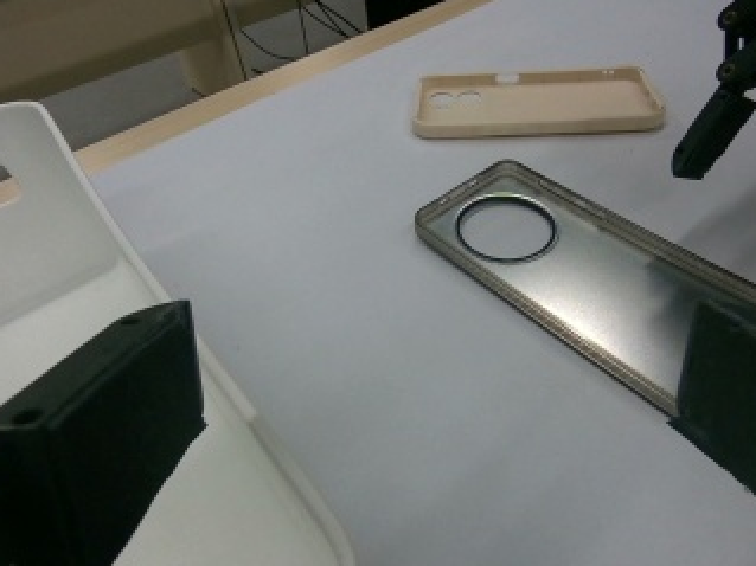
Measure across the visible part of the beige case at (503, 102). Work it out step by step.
Actual span: about 17.1 cm
Edges: (417, 106), (659, 97)
Apparent span = sqrt((659 - 417)^2 + (106 - 97)^2) = 242 px
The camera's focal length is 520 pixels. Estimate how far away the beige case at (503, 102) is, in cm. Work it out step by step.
Depth = focal length * actual span / apparent span = 520 * 17.1 / 242 = 36.7 cm
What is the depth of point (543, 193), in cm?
30.6
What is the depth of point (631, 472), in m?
0.186
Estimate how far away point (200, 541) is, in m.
0.184
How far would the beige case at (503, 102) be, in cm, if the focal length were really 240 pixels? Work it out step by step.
Depth = focal length * actual span / apparent span = 240 * 17.1 / 242 = 17.0 cm
